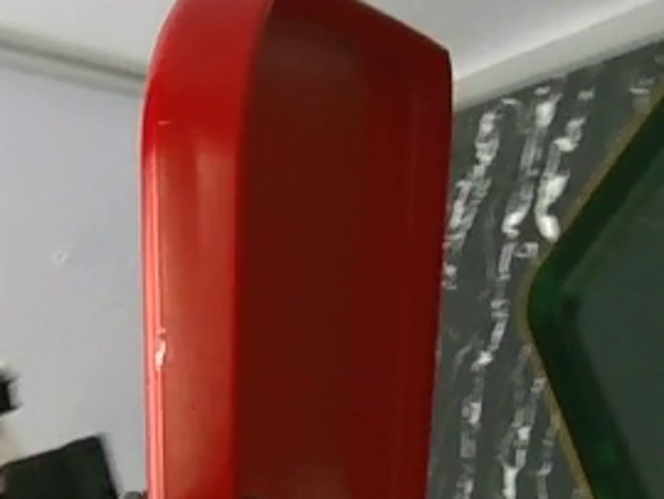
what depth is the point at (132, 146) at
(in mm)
1008 millimeters

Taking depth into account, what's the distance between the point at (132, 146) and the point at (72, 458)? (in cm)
53.9 centimeters

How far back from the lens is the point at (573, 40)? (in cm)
69.7 centimeters

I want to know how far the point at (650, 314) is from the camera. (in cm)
55.4 centimeters

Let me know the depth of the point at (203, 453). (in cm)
10.6 centimeters

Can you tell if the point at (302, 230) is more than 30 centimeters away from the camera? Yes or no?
no

